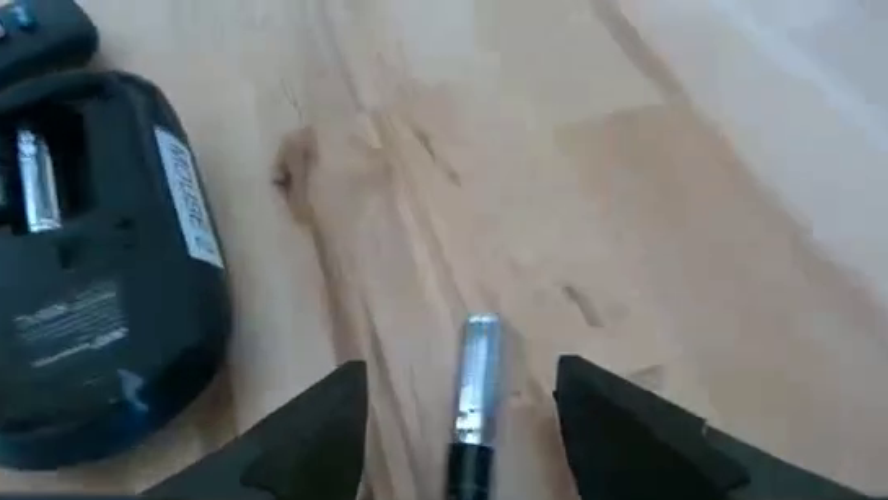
Operator: Would a move to the left bring the gripper in line with the upturned black computer mouse at <72, 259>?
(a) Yes
(b) No
Robot: a
Operator: The distance from the gripper fingertips to the loose silver battery at <473, 414> is what?
(a) 15 millimeters
(b) 28 millimeters
(c) 52 millimeters
Robot: a
Operator: In image space from the wrist cam, does the gripper go up or down toward the upturned black computer mouse at <72, 259>?
(a) up
(b) down
Robot: a
Operator: Suppose you drive the end effector forward by 50 millimeters. Would you still come up short of the upturned black computer mouse at <72, 259>?
(a) No
(b) Yes
Robot: a
